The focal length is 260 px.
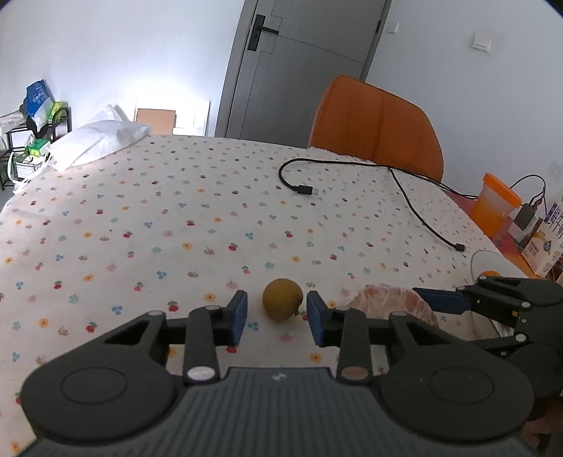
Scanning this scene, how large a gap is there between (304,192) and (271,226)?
0.279 ft

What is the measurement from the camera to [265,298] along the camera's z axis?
0.532 ft

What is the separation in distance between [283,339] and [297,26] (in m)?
1.631

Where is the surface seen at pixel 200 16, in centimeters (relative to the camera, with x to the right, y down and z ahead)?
(-43.1, -119.9, 100.9)

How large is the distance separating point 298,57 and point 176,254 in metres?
1.561

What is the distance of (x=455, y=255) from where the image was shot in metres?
0.299

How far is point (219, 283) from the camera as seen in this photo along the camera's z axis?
0.178 metres

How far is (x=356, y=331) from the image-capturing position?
0.271ft

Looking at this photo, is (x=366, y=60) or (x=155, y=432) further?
(x=366, y=60)

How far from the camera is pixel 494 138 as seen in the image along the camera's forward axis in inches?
27.70

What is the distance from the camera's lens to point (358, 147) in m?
0.657

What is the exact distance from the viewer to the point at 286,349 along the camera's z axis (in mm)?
150

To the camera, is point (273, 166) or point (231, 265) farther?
point (273, 166)

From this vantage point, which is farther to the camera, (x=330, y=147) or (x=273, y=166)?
(x=330, y=147)

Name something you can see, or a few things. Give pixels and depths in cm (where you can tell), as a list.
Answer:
- black USB cable (405,190)
- orange-lidded cup (493,204): 37.9 cm
- table (176,211): 22.6 cm
- small yellow-brown round fruit (282,304): 15.7 cm
- milk carton (549,239)
- white bag (95,141): 24.3 cm

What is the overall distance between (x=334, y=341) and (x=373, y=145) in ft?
2.332

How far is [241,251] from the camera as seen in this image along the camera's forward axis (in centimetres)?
20.8

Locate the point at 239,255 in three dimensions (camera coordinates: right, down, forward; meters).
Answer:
(-0.031, 0.016, 0.204)
